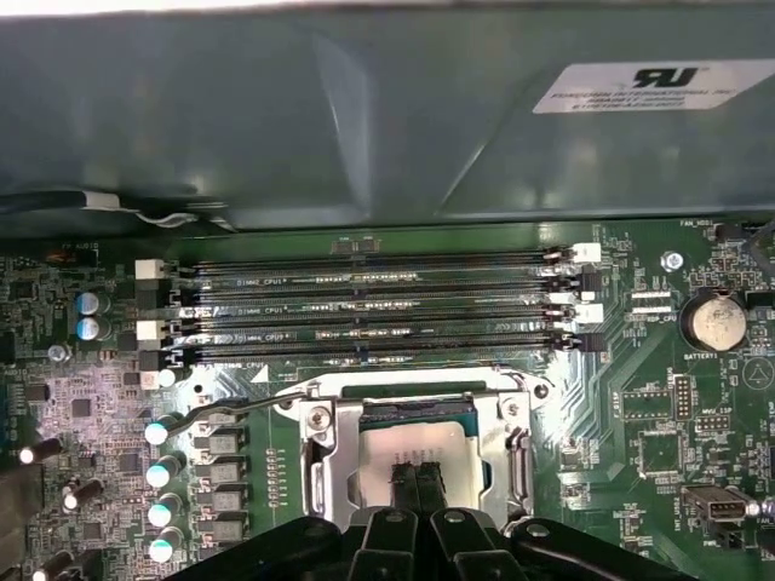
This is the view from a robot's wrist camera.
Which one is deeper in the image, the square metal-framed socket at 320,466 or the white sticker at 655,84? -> the square metal-framed socket
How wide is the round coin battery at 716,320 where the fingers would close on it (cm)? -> 2.3 centimeters
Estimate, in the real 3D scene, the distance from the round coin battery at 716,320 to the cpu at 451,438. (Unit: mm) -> 107 millimeters
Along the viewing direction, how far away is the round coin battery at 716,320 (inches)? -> 6.9 inches
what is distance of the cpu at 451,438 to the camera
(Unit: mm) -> 169 millimeters
